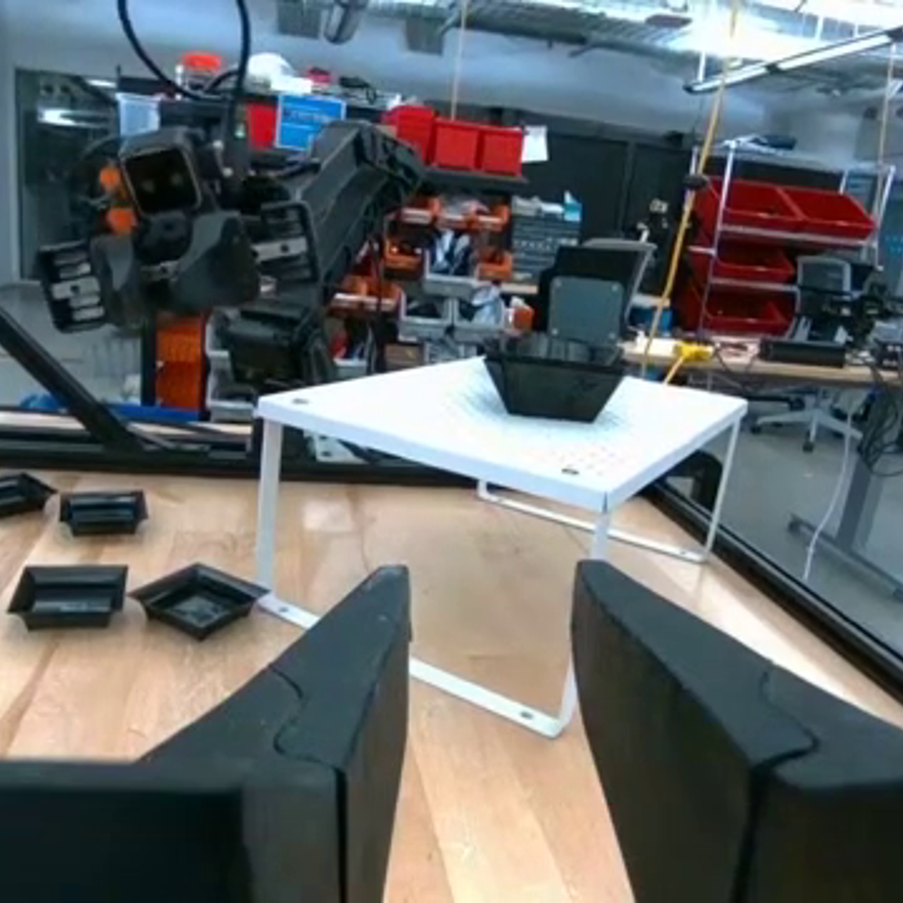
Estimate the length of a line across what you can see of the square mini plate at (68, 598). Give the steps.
Actual span ≈ 6.1 cm
Edges: (13, 598), (121, 598)
Apparent span = 121 − 13 = 108 px
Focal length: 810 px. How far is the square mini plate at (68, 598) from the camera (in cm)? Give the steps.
Distance = focal length × actual span ÷ apparent span = 810 × 6.1 ÷ 108 = 45.8 cm
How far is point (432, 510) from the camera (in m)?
0.724
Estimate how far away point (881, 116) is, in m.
4.592
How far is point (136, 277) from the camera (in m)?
0.500
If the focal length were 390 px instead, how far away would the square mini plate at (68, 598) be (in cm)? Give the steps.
Distance = focal length × actual span ÷ apparent span = 390 × 6.1 ÷ 108 = 22.0 cm
